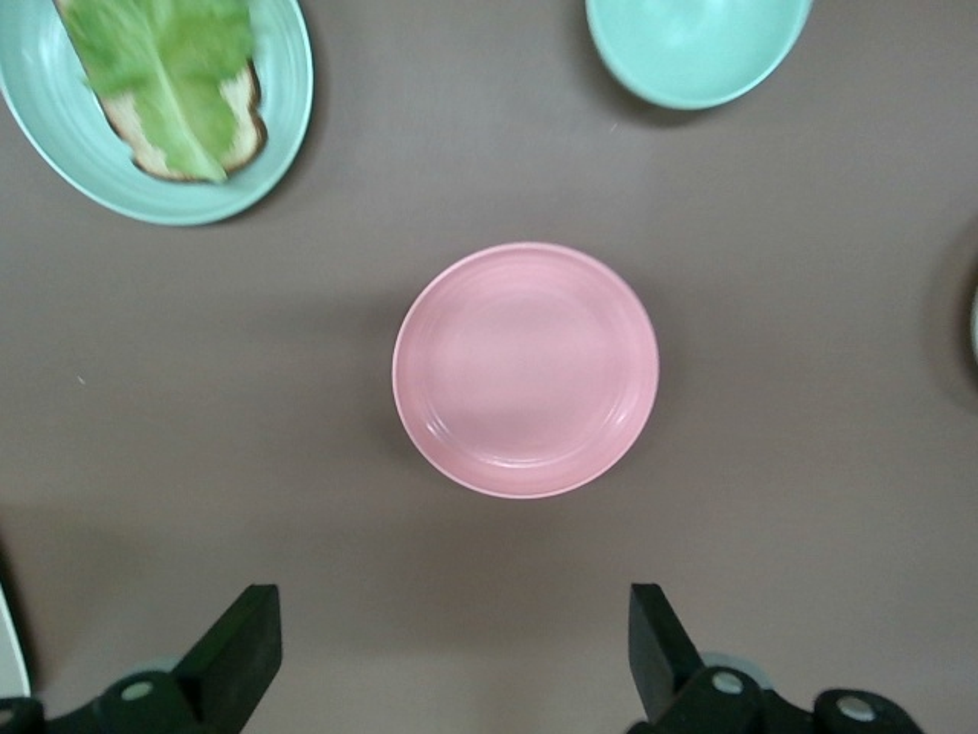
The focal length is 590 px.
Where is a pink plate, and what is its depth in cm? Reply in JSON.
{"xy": [526, 369], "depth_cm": 45.6}
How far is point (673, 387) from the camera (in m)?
0.470
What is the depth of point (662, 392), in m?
0.471
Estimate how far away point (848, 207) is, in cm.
43.4
